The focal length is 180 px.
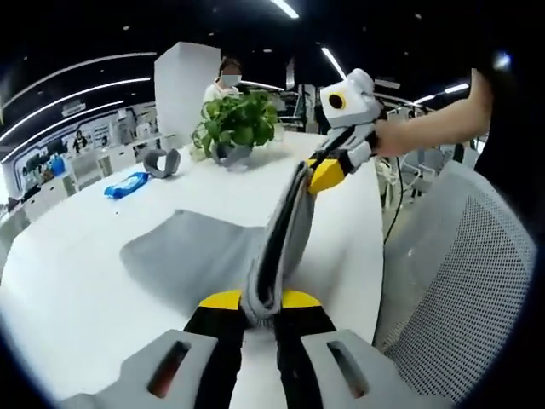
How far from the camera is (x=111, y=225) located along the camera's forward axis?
1.059ft

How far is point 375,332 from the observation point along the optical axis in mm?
143

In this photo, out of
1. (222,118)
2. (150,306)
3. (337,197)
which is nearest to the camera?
(150,306)

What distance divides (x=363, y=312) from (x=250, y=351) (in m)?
0.14

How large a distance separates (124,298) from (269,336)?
203 mm

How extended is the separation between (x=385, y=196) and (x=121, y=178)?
1482 mm

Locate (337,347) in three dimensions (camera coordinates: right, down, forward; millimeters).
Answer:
(27, 53, 49)

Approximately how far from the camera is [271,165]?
0.66 meters

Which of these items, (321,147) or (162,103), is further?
(162,103)

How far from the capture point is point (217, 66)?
2.92 metres

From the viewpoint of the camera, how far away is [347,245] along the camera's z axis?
27.8 centimetres

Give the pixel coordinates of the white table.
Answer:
(77, 290)

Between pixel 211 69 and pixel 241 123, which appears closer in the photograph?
pixel 241 123

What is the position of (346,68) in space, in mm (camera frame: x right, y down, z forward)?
(2163, -3731, 3396)

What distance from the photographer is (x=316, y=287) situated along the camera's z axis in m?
0.21

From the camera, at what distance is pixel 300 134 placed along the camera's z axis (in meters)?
1.52

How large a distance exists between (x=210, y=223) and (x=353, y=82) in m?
0.34

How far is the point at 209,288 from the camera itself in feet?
0.68
